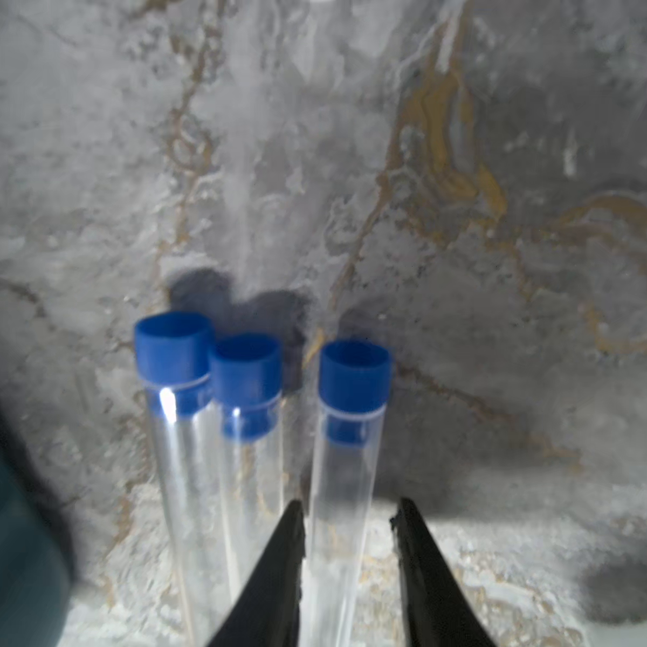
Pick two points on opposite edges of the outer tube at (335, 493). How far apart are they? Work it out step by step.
True size ≈ 1.6 cm
Endpoints: (310, 491), (371, 496)
Apparent size = √((371 - 310)² + (496 - 491)²) = 61 px
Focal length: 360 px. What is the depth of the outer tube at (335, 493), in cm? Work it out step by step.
Distance = focal length × true size / apparent size = 360 × 1.6 / 61 = 9.4 cm
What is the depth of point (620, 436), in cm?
8.8
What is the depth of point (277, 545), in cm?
7.6
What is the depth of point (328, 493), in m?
0.095
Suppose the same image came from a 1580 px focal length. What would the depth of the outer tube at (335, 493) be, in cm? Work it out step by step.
Distance = focal length × true size / apparent size = 1580 × 1.6 / 61 = 41.4 cm
